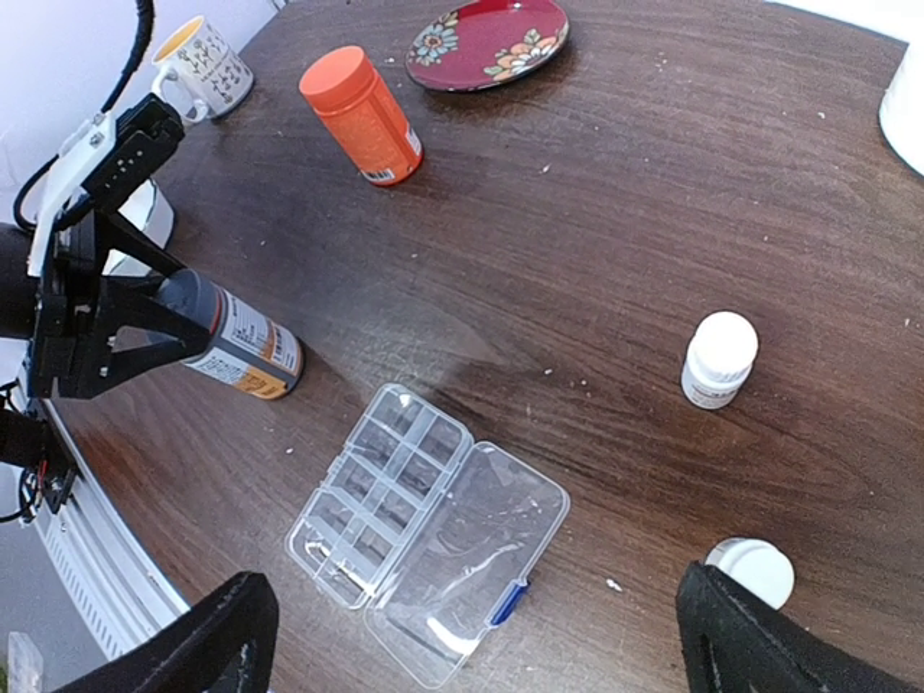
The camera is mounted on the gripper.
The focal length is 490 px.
If the items were listed from top to bottom as they appear in the image, would the lid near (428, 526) come before the bottle near (344, 90)?
Answer:
No.
If the gripper ignored the item closer to the image's bottom edge, which of the bottle near (344, 90) or the lid would it pick?
Answer:
The bottle.
